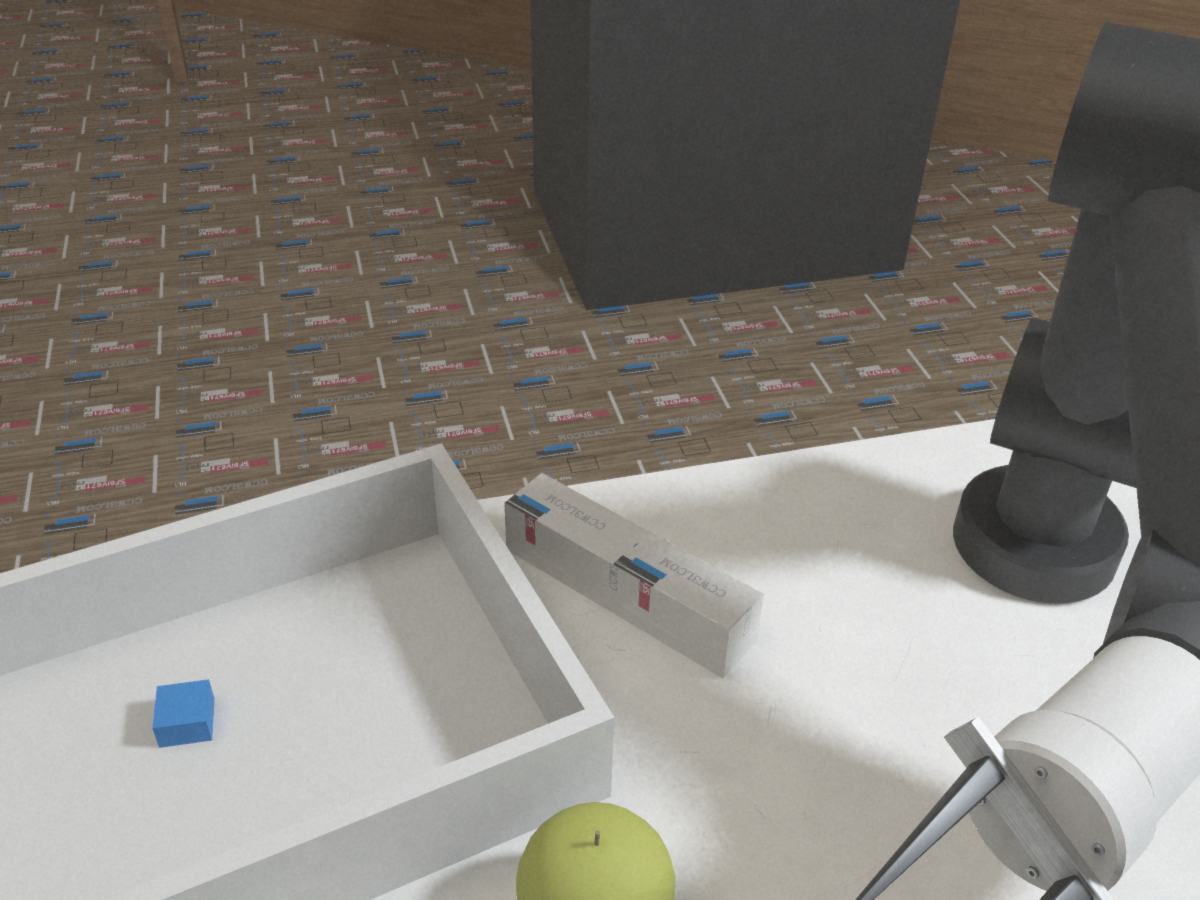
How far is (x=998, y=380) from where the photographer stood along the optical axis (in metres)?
2.593

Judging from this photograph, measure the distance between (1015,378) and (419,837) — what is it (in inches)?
17.91

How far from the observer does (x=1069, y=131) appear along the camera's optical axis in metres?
0.562

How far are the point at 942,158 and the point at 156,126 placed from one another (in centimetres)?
222.2

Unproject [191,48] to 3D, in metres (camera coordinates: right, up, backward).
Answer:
(-1.307, 1.285, -3.876)

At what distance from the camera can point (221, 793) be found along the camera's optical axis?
2.314ft

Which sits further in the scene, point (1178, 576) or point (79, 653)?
point (79, 653)

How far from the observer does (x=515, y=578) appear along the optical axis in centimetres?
74.2

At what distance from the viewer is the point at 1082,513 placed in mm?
813

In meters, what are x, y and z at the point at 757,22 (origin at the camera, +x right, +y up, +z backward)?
(0.315, 0.855, -2.423)

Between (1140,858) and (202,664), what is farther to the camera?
(202,664)

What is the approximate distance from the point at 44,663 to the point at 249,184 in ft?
8.596

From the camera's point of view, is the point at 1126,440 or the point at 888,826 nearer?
the point at 888,826

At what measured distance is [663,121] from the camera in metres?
2.510

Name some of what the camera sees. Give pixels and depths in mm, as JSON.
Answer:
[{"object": "block", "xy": [183, 713], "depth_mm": 725}]

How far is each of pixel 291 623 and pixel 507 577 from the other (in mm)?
166

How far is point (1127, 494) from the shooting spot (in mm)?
926

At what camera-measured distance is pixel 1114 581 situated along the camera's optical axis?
0.855m
